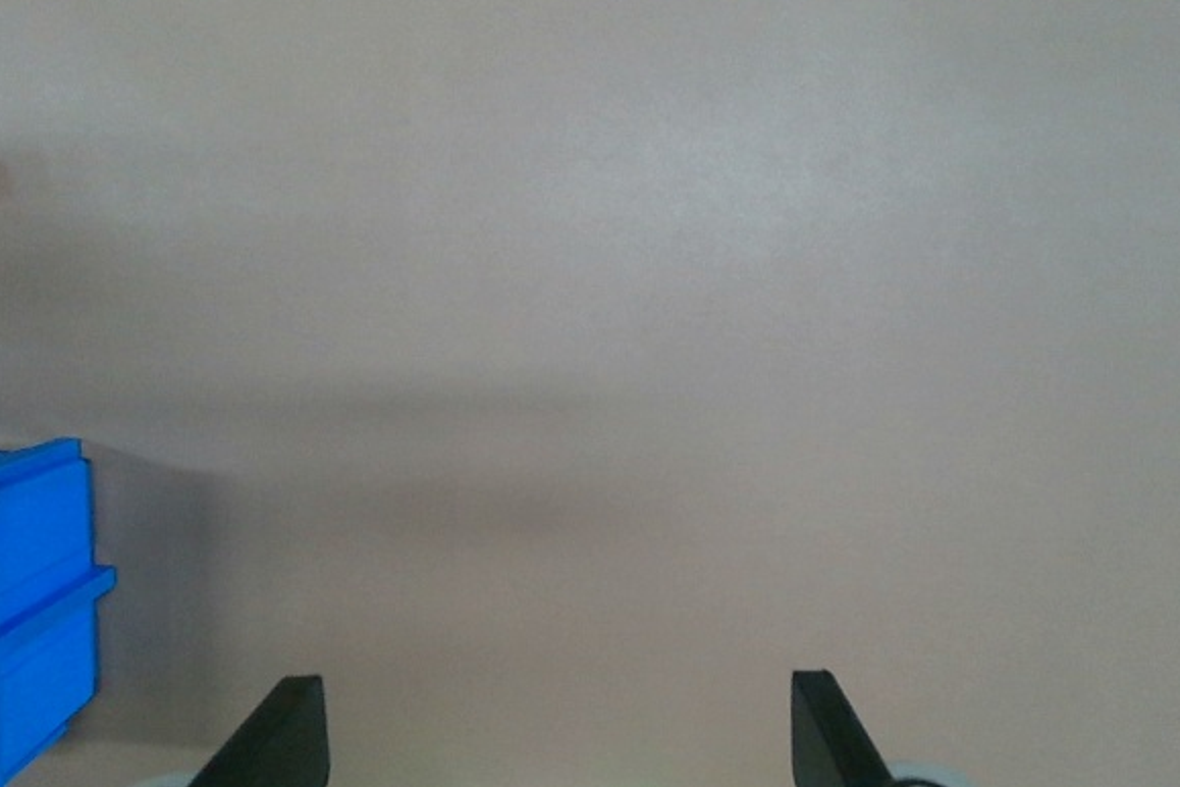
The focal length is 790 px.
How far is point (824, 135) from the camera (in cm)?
64.1
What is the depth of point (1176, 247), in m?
0.656
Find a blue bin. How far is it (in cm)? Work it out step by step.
Location: (29, 586)
Endpoints: (34, 447), (34, 757)
Size in pixels = 757 - 447 = 310 px
Physical size ≈ 24.5 cm
Distance from the camera = focal length × physical size / size in pixels = 790 × 24.5 / 310 = 62.4 cm
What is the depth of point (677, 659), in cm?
71.9
